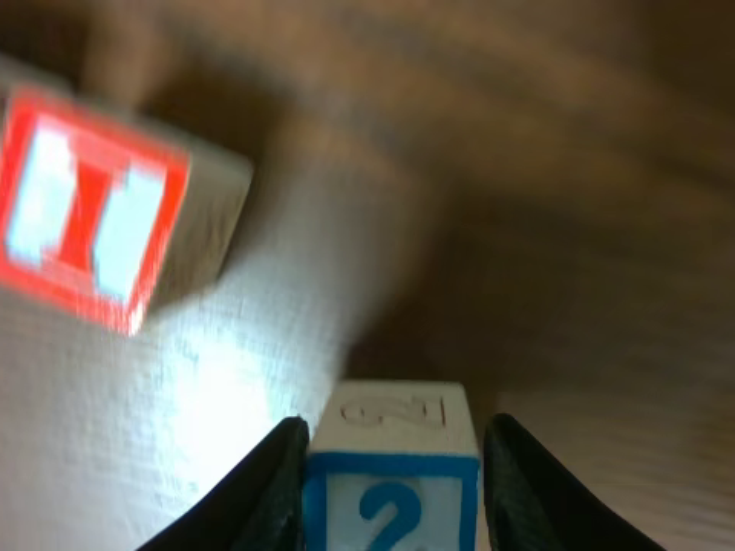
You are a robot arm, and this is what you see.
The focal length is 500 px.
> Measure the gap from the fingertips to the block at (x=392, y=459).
14 mm
